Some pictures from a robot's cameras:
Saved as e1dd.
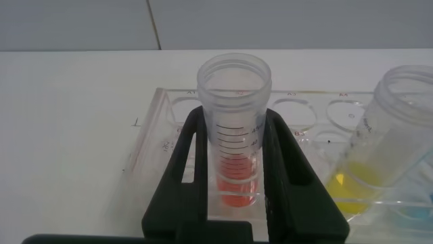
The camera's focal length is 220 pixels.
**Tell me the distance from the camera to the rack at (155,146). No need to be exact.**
Around 0.22 m.

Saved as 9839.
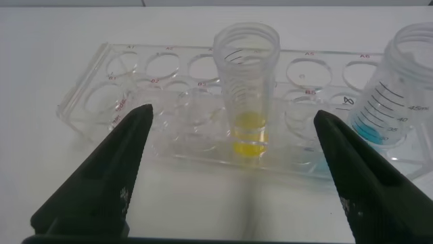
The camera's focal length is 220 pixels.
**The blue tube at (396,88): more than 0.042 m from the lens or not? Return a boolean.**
true

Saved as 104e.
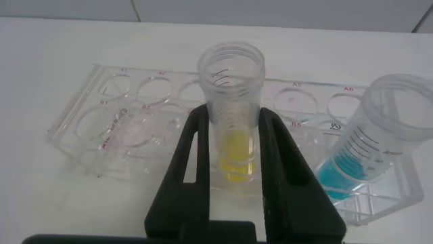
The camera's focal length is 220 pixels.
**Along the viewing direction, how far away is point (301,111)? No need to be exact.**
Somewhere near 0.24 m.

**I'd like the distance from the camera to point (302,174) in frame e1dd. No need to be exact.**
Point (302,174) in frame e1dd sits about 0.08 m away.

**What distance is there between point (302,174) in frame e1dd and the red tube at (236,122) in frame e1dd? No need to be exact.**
Somewhere around 0.04 m.

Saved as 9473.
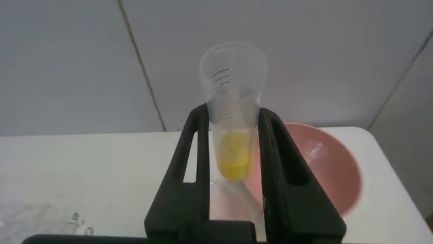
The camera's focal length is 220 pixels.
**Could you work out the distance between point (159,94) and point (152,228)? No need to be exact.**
Roughly 0.32 m in a straight line.

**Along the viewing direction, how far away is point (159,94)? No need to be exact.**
Approximately 0.37 m.

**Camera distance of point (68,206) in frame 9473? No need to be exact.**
Roughly 0.34 m from the viewpoint.

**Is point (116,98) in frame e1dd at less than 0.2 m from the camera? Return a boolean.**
false

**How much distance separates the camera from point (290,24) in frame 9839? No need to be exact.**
The depth is 0.29 m.

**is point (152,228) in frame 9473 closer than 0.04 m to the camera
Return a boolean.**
false

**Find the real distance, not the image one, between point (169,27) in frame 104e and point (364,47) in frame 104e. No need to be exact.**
Roughly 0.27 m.

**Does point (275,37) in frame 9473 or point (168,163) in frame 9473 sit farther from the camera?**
Point (168,163) in frame 9473 is farther.

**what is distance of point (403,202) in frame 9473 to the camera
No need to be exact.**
Roughly 0.31 m.

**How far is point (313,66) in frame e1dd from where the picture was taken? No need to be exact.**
0.29 m, roughly.

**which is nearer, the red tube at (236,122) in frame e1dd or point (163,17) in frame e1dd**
The red tube at (236,122) in frame e1dd is in front.

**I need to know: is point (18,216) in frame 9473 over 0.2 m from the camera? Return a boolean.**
true

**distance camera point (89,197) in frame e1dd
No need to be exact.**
Approximately 0.19 m.

